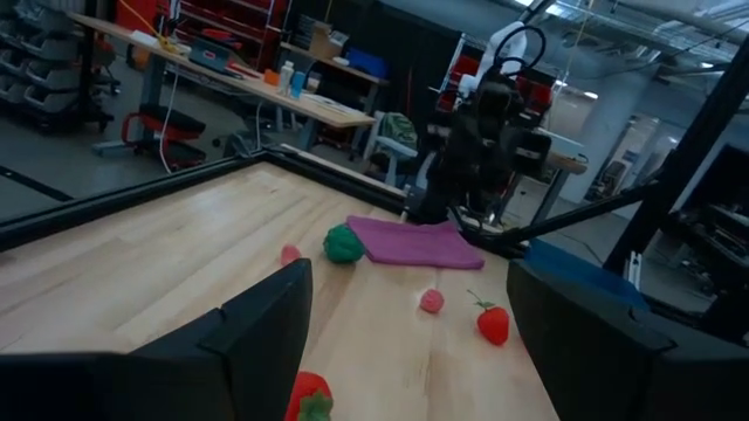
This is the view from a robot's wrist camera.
how far do I still have to push forward to be even with the strawberry at 493,322
Use mm.
285 mm.
To center the gripper's aim on the strawberry at 493,322, which vertical direction in the camera picture?
Down.
Straight-line distance, gripper fingertips to the small red fruit at 433,299 in mm?
382 mm.
